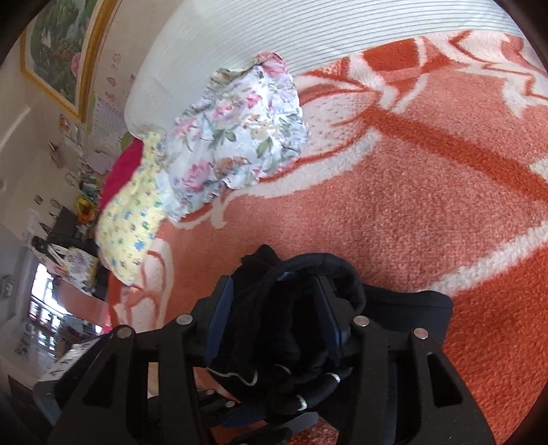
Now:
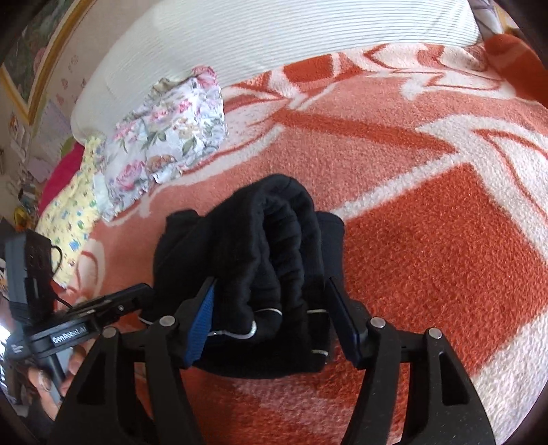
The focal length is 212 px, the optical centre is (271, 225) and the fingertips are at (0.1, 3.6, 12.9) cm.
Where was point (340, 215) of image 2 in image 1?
[452, 286]
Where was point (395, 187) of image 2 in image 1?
[510, 253]
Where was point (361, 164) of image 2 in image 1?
[480, 213]
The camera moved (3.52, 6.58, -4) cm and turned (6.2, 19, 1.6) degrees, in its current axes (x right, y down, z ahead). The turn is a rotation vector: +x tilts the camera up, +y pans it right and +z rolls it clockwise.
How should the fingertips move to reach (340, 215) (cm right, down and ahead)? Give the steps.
Same point in image 1: (452, 286)
Lens distortion: too large to triangulate
Depth by eye ≈ 18.7 cm
Right of the camera ≈ 6.4 cm
Down from the camera ≈ -0.9 cm
From the fingertips = (right, down, depth) - fingertips = (6.4, -0.9, 18.7) - (0.1, 3.6, 12.9) = (6.3, -4.5, 5.8) cm
Would the fingertips close on that exact spot? no
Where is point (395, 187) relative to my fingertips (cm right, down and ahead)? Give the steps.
Same point in image 1: (510, 253)
Lens distortion: too large to triangulate
Depth by eye ≈ 17.3 cm
Right of the camera ≈ 11.8 cm
Down from the camera ≈ -3.7 cm
From the fingertips = (right, down, depth) - fingertips = (11.8, -3.7, 17.3) - (0.1, 3.6, 12.9) = (11.7, -7.3, 4.4) cm
Would the fingertips close on that exact spot? no
